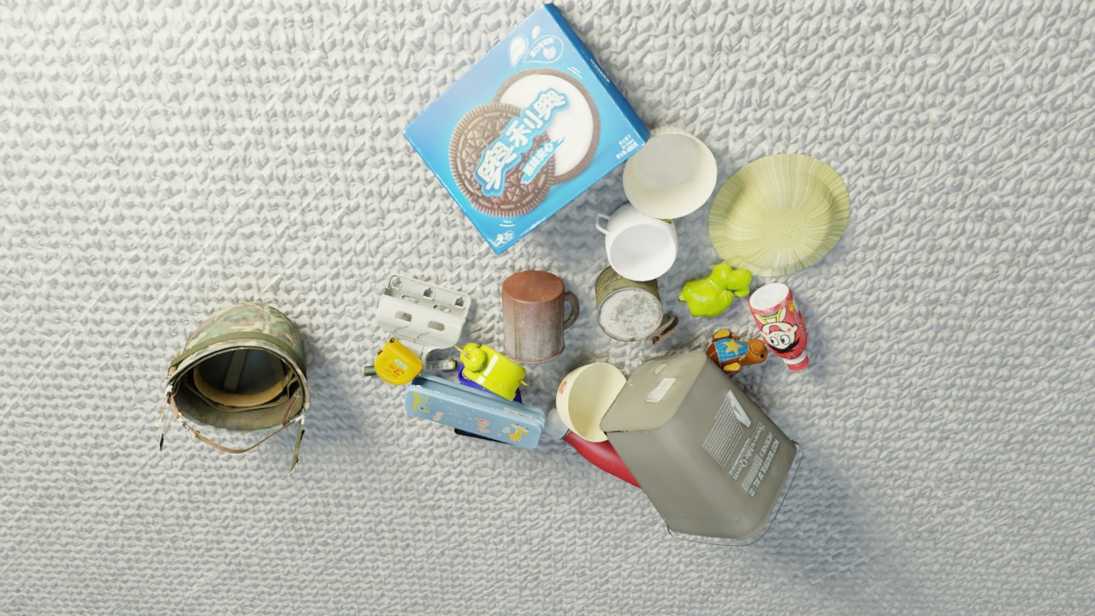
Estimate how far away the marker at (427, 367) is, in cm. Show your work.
Opposite edges: (362, 372), (457, 363)
True span across the line of sight ≈ 14.7 cm
Apparent span = √((457 - 362)² + (372 - 363)²) = 95 px
Focal length ≈ 780 px
Depth = focal length · true span / apparent span = 780 · 14.7 / 95 = 120.7 cm
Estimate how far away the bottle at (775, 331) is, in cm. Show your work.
Opposite edges: (763, 285), (802, 370)
True span across the line of sight ≈ 13.3 cm
Apparent span = √((802 - 763)² + (370 - 285)²) = 94 px
Depth = focal length · true span / apparent span = 780 · 13.3 / 94 = 110.4 cm
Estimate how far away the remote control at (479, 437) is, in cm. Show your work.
Opposite edges: (454, 429), (503, 442)
True span across the line of sight ≈ 8.3 cm
Apparent span = √((503 - 454)² + (442 - 429)²) = 51 px
Depth = focal length · true span / apparent span = 780 · 8.3 / 51 = 126.9 cm
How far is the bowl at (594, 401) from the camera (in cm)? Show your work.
Opposite edges: (607, 363), (583, 438)
True span across the line of sight ≈ 12.1 cm
Apparent span = √((607 - 583)² + (438 - 363)²) = 79 px
Depth = focal length · true span / apparent span = 780 · 12.1 / 79 = 119.5 cm
